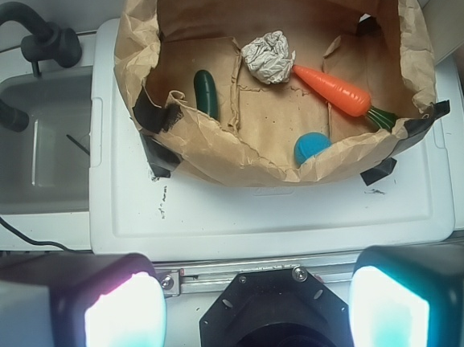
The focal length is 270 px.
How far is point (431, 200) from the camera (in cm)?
28.6
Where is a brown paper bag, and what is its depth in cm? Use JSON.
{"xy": [181, 29], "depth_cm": 29.5}
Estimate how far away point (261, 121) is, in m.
0.292
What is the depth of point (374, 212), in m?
0.286
